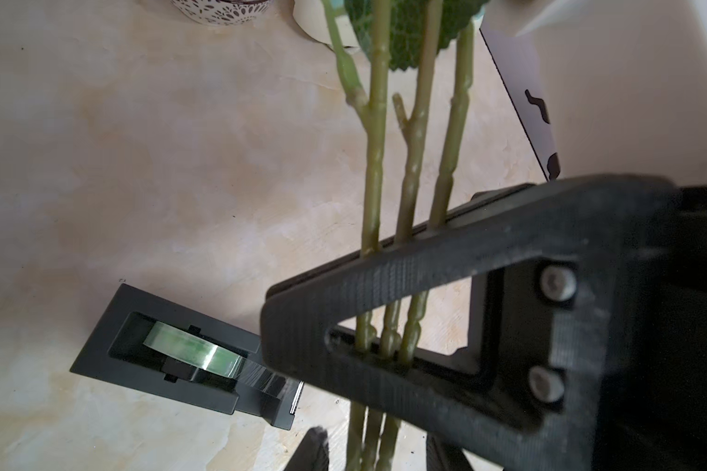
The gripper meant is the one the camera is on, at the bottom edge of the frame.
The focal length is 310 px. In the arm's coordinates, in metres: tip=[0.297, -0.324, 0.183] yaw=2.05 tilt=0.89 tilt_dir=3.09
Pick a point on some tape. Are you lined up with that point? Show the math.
Tape: at (194, 354)
Spot straight below the gripper: (373, 444)
Gap right in the picture ≈ -0.046 m
Gap up in the picture ≈ 0.026 m
Picture right, in the arm's axes = (cos(yaw), sin(yaw)) = (cos(2.05), sin(2.05)) = (-0.461, 0.887)
Picture up, in the arm's axes = (-sin(yaw), cos(yaw)) = (-0.887, -0.461)
Move = gap right × picture right + gap up × picture up = -0.046 × (-0.461, 0.887) + 0.026 × (-0.887, -0.461) = (-0.002, -0.053) m
New position = tip + move = (0.297, -0.324) + (-0.002, -0.053) = (0.295, -0.377) m
Length of the move = √((-0.002)² + (-0.053)²) = 0.053 m
Lined up (within 0.02 m)? 0.053 ≥ 0.02, so no
